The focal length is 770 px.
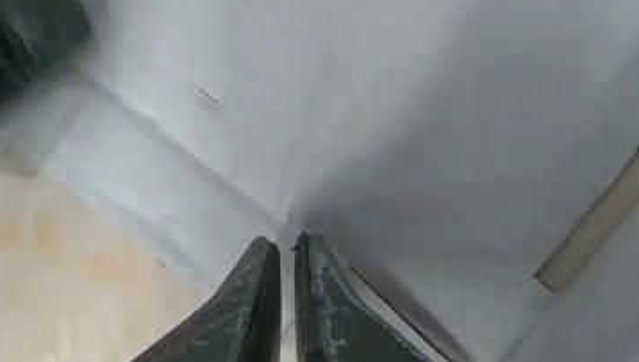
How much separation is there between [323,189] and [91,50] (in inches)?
2.27

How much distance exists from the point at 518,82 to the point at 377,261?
0.04 metres

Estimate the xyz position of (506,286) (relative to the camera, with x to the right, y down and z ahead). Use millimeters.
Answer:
(34, 19, 143)

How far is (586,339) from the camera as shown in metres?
0.14

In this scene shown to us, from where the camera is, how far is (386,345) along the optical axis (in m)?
0.09

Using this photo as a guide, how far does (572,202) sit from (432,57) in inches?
1.37

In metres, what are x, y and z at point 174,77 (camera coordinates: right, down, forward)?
(-0.030, -0.021, 0.156)

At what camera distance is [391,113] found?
0.465 feet

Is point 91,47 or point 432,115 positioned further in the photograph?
point 91,47

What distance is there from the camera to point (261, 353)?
0.09 meters

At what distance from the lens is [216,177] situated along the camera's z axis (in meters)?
0.16

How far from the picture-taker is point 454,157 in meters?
0.14

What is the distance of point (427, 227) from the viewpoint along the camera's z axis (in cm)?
14.5

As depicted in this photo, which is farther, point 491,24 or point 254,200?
point 254,200

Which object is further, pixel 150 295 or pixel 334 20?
pixel 150 295

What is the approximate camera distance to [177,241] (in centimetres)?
16.7

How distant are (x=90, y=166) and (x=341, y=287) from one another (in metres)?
0.08

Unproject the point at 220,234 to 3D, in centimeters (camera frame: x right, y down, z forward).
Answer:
(-2.1, 1.1, 16.2)

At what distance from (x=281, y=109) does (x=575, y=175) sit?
0.182ft

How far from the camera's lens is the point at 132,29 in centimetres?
15.6

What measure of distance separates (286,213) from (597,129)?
0.06m
